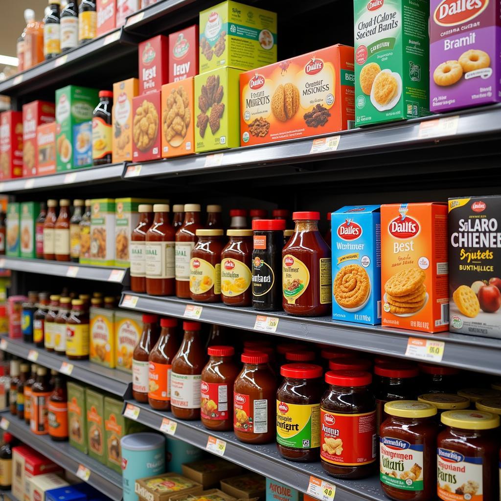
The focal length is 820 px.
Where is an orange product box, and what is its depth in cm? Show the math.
Position in the image: (415, 266)
Endpoints: (413, 204), (417, 330)
Span in pixels = sqrt((417 - 413)^2 + (330 - 204)^2) = 126 px
Physical span: about 18.3 cm
Distance from the camera = focal length * physical span / span in pixels = 820 * 18.3 / 126 = 119.1 cm
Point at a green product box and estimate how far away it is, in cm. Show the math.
Position in the image: (75, 126)
Endpoints: (71, 168), (77, 86)
Span in pixels = sqrt((77 - 71)^2 + (168 - 86)^2) = 82 px
Physical span: about 20.8 cm
Distance from the camera = focal length * physical span / span in pixels = 820 * 20.8 / 82 = 208.0 cm
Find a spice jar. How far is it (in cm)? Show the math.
Position in the image: (348, 425)
Endpoints: (347, 370), (348, 477)
Span in pixels = sqrt((348 - 347)^2 + (477 - 370)^2) = 107 px
Physical span: about 16.6 cm
Distance from the camera = focal length * physical span / span in pixels = 820 * 16.6 / 107 = 127.2 cm
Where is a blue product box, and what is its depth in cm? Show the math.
Position in the image: (356, 264)
Endpoints: (355, 206), (356, 321)
Span in pixels = sqrt((356 - 355)^2 + (321 - 206)^2) = 115 px
Physical span: about 17.8 cm
Distance from the camera = focal length * physical span / span in pixels = 820 * 17.8 / 115 = 126.9 cm
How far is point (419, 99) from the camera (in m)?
1.187
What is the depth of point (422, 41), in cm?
119.5
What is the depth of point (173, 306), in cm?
161.5
